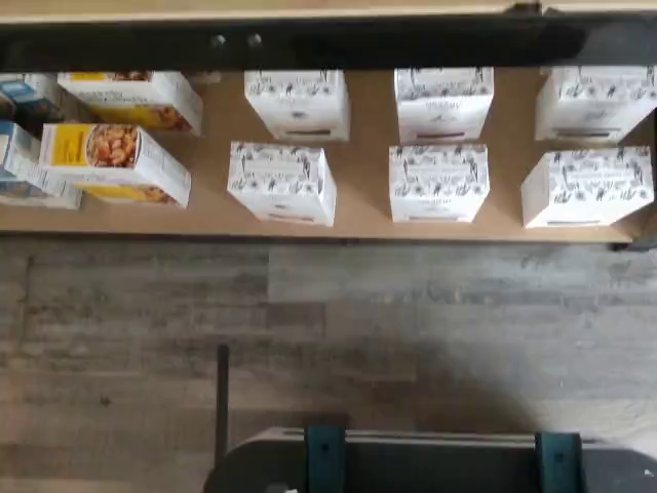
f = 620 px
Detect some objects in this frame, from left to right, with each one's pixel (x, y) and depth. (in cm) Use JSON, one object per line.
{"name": "yellow and white food box", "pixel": [23, 182], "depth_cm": 88.0}
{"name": "yellow and white food box", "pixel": [110, 162], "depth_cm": 80.6}
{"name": "yellow and white food box", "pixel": [161, 101], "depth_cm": 88.1}
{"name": "white patterned box", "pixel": [276, 183], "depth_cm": 79.5}
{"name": "white patterned box", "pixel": [302, 106], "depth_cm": 86.9}
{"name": "white patterned box", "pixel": [430, 183], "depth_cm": 77.6}
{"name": "white patterned box", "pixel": [434, 105], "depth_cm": 81.7}
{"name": "white patterned box", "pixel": [578, 188], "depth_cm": 75.0}
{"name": "white patterned box", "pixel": [579, 104], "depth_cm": 80.2}

